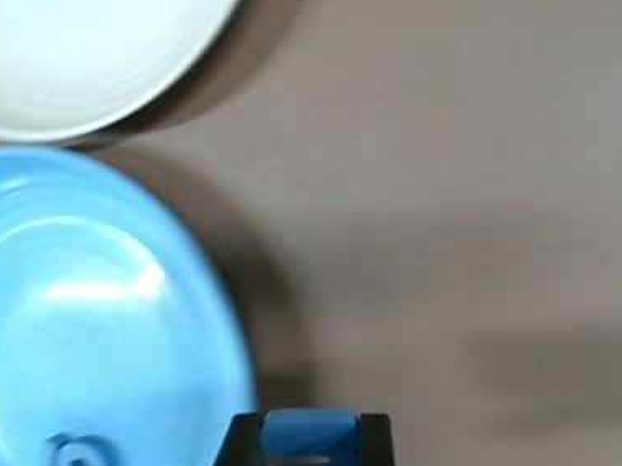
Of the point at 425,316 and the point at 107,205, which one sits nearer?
the point at 425,316

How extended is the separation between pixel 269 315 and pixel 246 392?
3.0cm

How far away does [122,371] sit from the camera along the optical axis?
271mm

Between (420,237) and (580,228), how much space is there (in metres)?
0.054

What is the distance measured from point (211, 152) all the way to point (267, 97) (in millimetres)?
32

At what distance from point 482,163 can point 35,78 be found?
0.618 ft

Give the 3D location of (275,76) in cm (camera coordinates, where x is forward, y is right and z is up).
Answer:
(24.2, -1.3, 5.9)

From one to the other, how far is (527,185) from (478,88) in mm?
38

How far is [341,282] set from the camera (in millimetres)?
239

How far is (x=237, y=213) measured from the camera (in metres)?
0.251

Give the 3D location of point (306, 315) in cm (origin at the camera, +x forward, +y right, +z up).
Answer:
(24.5, -0.1, -3.1)

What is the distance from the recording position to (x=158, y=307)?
26.2 centimetres

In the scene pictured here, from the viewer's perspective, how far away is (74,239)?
274mm

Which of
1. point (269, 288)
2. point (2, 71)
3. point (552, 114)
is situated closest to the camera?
point (552, 114)

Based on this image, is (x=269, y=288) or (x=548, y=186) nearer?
(x=548, y=186)

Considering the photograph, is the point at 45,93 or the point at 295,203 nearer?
the point at 295,203

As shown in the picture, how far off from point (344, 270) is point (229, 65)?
0.091m

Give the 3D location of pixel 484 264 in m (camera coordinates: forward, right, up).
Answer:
(0.220, 0.061, -0.011)

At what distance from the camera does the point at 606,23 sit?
200mm

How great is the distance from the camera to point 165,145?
261 mm

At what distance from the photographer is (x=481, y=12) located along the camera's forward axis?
0.700ft

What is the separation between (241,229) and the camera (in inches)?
9.91

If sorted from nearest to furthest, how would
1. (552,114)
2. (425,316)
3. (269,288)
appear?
(552,114) → (425,316) → (269,288)
